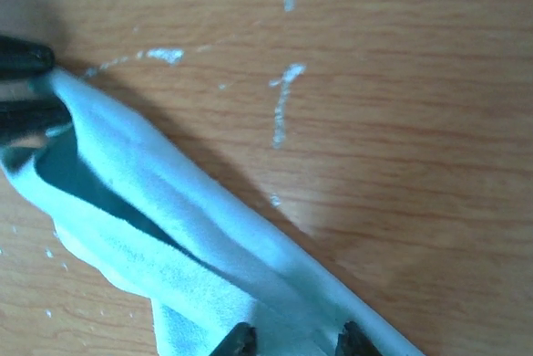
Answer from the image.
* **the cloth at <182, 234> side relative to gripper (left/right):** left
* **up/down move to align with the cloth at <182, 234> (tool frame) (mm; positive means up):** 26
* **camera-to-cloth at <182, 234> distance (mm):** 92
